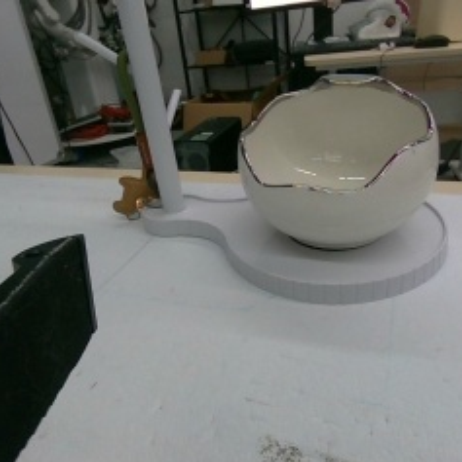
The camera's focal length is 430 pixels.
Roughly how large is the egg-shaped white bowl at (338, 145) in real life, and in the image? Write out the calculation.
Real size ≈ 12.7 cm
Opposite edges: (252, 201), (433, 122)
Apparent size = √((433 − 252)² + (201 − 122)²) = 197 px
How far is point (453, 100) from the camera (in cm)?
197.9
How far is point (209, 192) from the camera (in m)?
0.447
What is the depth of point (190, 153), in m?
1.709
